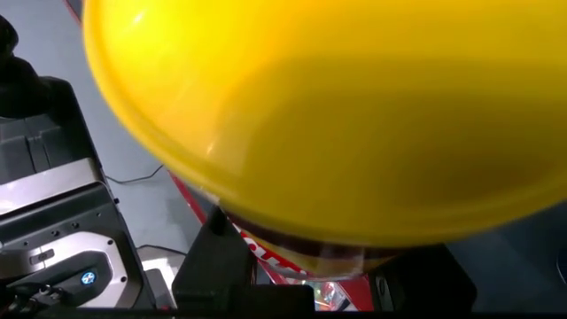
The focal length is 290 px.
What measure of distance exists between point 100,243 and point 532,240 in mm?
608

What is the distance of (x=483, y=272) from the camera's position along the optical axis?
0.912ft

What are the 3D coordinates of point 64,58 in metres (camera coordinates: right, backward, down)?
(-1.186, -1.569, -0.552)

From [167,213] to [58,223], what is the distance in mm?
771

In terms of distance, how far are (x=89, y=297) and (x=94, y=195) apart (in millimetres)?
169

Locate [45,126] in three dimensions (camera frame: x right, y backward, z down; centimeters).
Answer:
(-41.0, -50.0, -5.9)

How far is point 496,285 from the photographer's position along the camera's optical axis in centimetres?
27.4

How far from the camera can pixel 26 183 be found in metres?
0.468

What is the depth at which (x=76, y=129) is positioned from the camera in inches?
20.43

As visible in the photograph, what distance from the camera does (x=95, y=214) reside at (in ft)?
1.670

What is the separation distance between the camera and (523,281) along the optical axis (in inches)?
10.94

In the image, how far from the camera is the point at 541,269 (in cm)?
28.4

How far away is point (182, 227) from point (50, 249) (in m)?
0.776

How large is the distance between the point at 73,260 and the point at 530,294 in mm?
612

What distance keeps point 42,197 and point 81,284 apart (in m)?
0.158

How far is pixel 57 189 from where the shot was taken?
483 millimetres

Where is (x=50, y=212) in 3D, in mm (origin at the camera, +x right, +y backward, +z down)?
(-385, -479, 86)

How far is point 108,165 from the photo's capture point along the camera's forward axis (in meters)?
1.325
